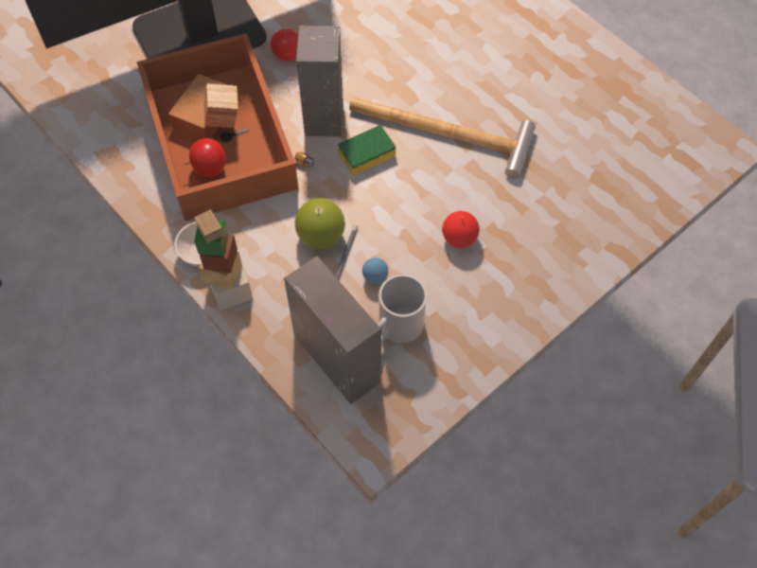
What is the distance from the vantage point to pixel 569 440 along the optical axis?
7.728 feet

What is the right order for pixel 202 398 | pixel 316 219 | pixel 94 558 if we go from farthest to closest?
pixel 202 398, pixel 94 558, pixel 316 219

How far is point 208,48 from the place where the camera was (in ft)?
5.44

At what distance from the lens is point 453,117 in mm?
1676

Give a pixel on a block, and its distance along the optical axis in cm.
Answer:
(220, 105), 157.3 cm

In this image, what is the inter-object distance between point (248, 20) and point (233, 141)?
0.28 m

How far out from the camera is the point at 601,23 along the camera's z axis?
3.03 m

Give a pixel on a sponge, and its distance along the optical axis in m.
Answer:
(366, 150), 1.606 m

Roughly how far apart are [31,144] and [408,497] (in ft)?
5.04

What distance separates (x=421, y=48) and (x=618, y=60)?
14.45 inches

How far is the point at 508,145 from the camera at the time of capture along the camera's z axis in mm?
1618

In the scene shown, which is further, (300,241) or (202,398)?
(202,398)

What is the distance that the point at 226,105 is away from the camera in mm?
1576

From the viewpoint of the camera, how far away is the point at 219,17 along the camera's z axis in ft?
5.83

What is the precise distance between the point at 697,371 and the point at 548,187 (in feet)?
3.07

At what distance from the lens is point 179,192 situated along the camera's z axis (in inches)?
59.35

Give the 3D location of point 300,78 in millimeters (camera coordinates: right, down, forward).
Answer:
(-127, -335, 1520)

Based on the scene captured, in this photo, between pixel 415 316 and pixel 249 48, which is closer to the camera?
pixel 415 316

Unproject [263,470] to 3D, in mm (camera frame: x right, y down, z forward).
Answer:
(-285, 461, 2317)
